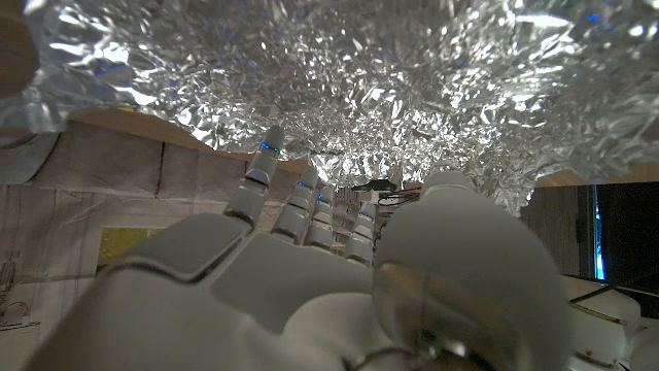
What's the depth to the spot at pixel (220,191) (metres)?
About 0.585 metres from the camera.
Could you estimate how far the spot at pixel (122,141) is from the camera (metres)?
It's roughly 0.493 metres from the lens.
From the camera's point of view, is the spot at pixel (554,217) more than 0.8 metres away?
yes
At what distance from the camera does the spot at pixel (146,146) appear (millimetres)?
Maybe 515 millimetres.
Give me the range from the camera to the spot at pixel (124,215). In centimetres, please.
That's 48.5 centimetres.
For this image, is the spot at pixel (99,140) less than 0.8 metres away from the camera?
yes
